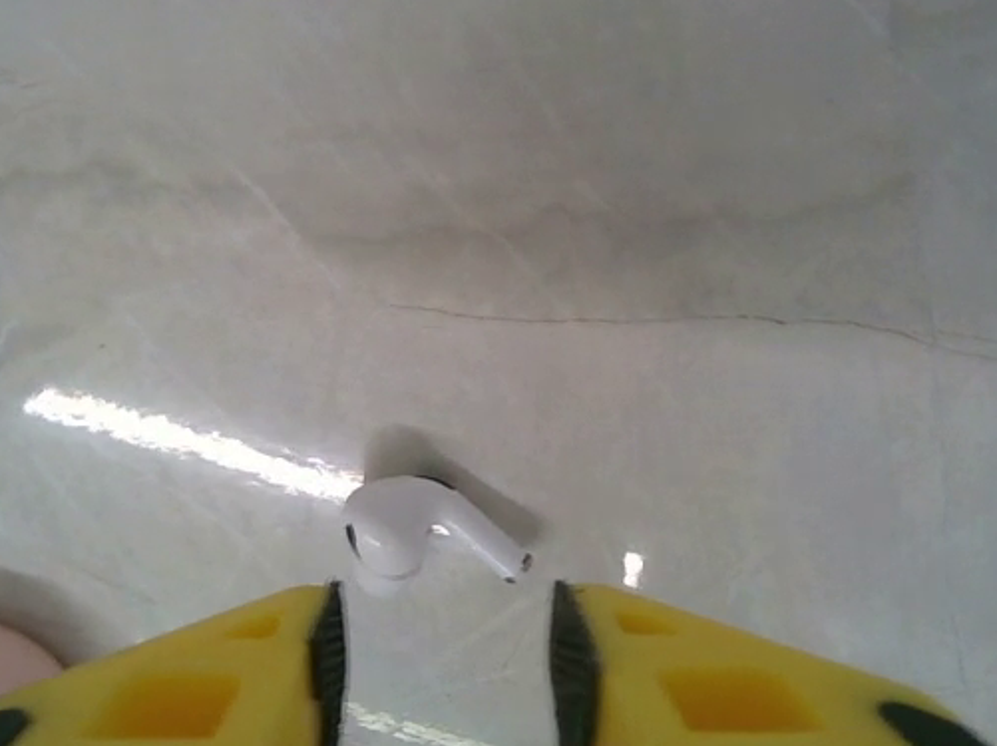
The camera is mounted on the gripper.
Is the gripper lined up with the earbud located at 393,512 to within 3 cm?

yes

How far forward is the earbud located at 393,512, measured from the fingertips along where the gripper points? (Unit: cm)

about 3.6 cm

